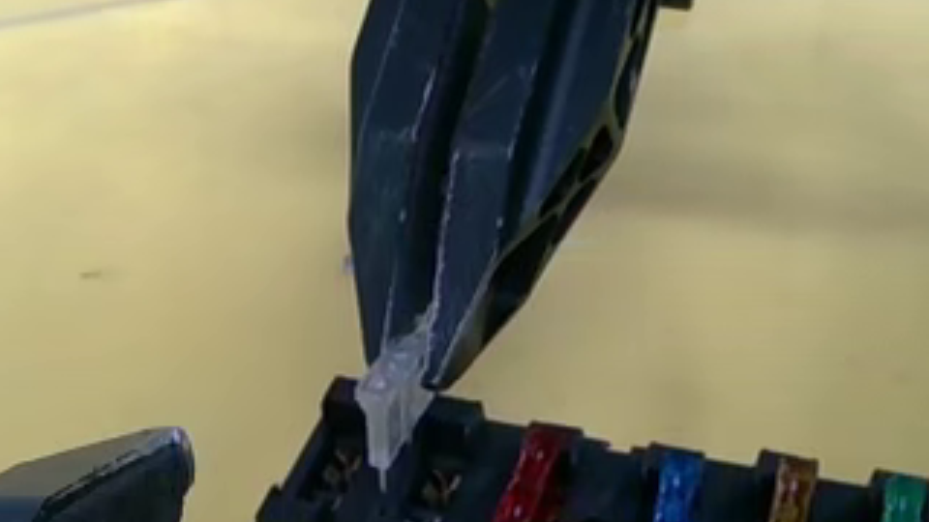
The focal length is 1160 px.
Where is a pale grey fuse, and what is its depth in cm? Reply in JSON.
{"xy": [390, 416], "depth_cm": 15.8}
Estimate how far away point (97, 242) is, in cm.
25.8
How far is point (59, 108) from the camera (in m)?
0.297
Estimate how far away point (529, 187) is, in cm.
14.9
